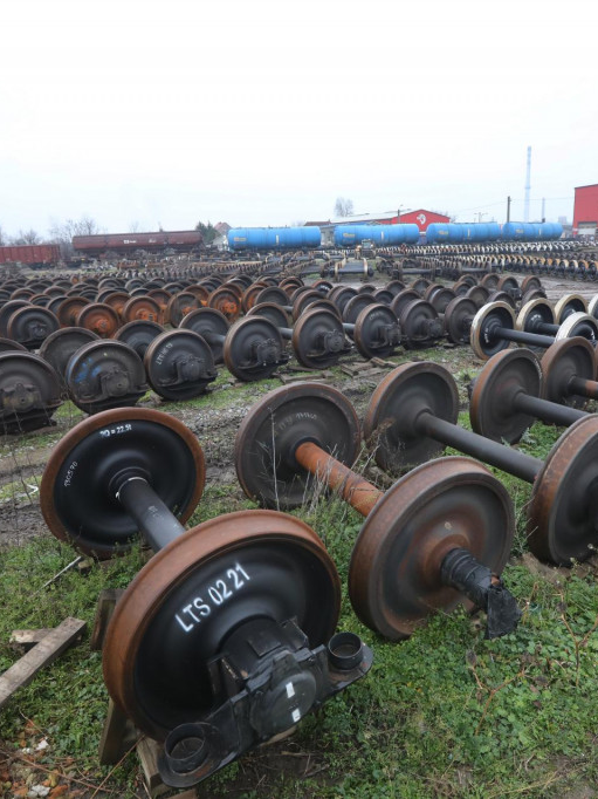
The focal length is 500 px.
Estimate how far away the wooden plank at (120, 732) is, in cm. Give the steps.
Edge pixels: (116, 703), (101, 764)
Physical size: about 27.4 cm
Size in pixels = sqrt((116 - 101)^2 + (764 - 703)^2) = 63 px
Distance from the camera = focal length * physical size / size in pixels = 500 * 27.4 / 63 = 217.5 cm
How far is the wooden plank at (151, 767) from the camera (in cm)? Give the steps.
Edge pixels: (144, 736), (160, 796)
Physical size: about 25.8 cm
Size in pixels = sqrt((160 - 144)^2 + (796 - 736)^2) = 62 px
Distance from the camera = focal length * physical size / size in pixels = 500 * 25.8 / 62 = 208.1 cm
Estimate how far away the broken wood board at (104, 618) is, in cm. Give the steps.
Edge pixels: (115, 588), (91, 650)
Physical size: about 34.3 cm
Size in pixels = sqrt((115 - 91)^2 + (650 - 588)^2) = 66 px
Distance from the camera = focal length * physical size / size in pixels = 500 * 34.3 / 66 = 259.8 cm
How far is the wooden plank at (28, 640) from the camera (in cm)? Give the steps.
Edge pixels: (10, 635), (49, 633)
Physical size: about 22.2 cm
Size in pixels = sqrt((49 - 10)^2 + (635 - 633)^2) = 39 px
Distance from the camera = focal length * physical size / size in pixels = 500 * 22.2 / 39 = 284.6 cm
